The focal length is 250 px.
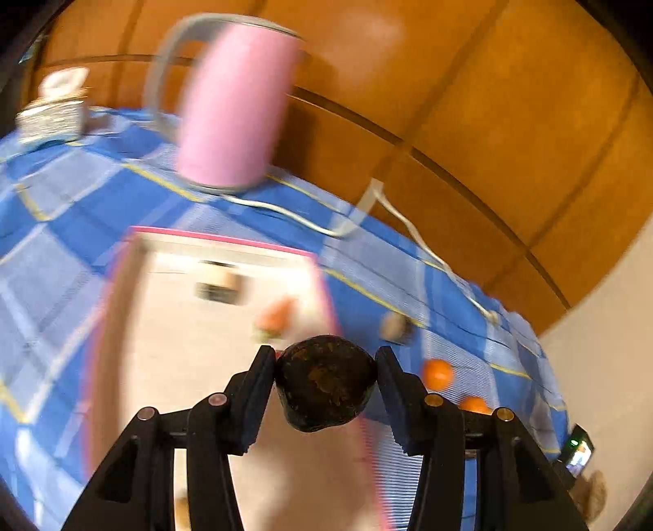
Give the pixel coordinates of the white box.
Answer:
(53, 110)

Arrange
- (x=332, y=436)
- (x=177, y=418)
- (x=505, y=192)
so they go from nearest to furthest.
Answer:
1. (x=177, y=418)
2. (x=332, y=436)
3. (x=505, y=192)

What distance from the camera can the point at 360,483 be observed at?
14.6cm

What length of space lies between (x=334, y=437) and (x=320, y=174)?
439mm

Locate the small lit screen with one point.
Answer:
(579, 454)

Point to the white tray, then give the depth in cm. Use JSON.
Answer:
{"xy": [212, 326], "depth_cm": 19.4}

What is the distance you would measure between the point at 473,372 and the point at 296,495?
32.6 centimetres

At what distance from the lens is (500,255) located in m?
0.483

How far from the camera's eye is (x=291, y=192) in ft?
1.289

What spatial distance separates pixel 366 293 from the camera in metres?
0.322

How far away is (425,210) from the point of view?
46.5cm

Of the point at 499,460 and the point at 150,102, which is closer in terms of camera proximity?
the point at 499,460

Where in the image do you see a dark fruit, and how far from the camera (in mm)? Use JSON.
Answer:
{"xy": [325, 381], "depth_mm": 100}

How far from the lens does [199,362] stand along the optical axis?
169 mm

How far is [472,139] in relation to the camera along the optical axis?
34.4cm

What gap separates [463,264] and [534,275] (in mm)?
234

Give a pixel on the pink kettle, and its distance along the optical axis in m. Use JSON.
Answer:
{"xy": [234, 110], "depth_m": 0.228}

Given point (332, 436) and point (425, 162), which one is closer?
point (332, 436)

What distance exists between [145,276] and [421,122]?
1.533ft

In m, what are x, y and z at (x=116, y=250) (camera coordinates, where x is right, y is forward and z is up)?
(-0.211, 0.188, 0.035)

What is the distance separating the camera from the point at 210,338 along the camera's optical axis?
0.187 meters

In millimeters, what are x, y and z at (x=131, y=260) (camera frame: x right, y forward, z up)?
(-172, 175, 22)
